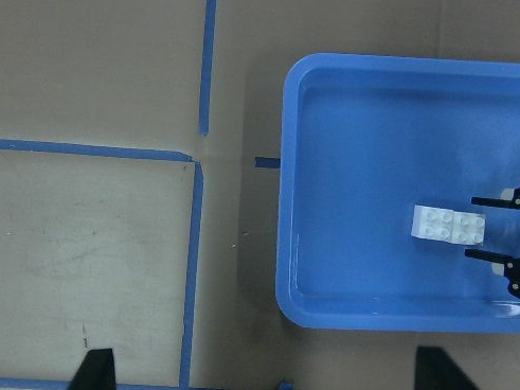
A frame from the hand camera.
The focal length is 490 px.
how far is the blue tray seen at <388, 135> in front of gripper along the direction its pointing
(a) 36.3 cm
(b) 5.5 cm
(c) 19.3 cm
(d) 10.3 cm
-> (a)
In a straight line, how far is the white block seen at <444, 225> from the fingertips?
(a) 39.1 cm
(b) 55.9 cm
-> (a)
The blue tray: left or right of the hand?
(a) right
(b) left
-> (a)
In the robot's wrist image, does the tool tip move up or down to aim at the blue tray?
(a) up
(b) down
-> (a)
